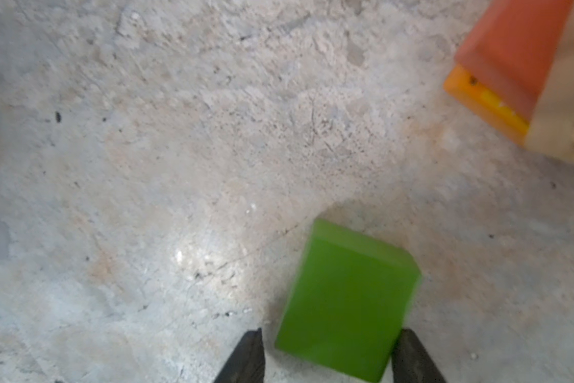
- fingertips to the bright green wooden block located at (350,302), full move in tool frame pls
[centimeters]
- right 0.7 centimetres, then up 1.7 centimetres, then forward 0.1 centimetres
